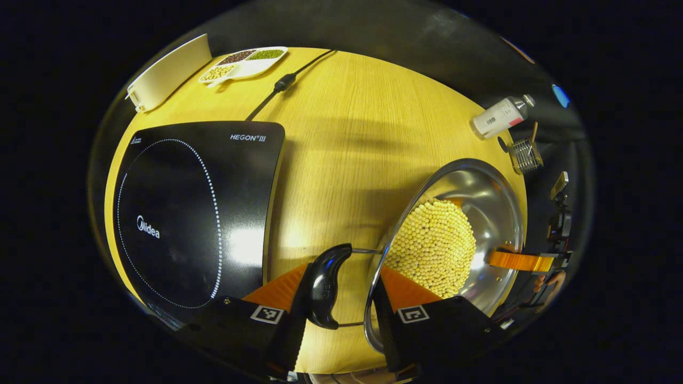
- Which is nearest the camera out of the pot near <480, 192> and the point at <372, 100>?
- In this photo, of the pot near <480, 192> and the point at <372, 100>, the one closer to the camera is the pot near <480, 192>.
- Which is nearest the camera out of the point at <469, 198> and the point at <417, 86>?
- In this photo, of the point at <469, 198> and the point at <417, 86>, the one closer to the camera is the point at <469, 198>.
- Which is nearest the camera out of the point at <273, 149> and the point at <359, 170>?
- In this photo, of the point at <273, 149> and the point at <359, 170>, the one closer to the camera is the point at <273, 149>.
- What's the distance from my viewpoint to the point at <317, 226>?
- In this image, the depth of the point at <317, 226> is roughly 16.5 centimeters.
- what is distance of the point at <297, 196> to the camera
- The camera is separated from the point at <297, 196> by 16.7 centimeters.
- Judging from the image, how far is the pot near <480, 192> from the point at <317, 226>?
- The Euclidean distance from the pot near <480, 192> to the point at <317, 226> measures 21.3 centimeters.
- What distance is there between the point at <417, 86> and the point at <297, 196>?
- A straight line from the point at <417, 86> to the point at <297, 196> would be 30.5 centimeters long.
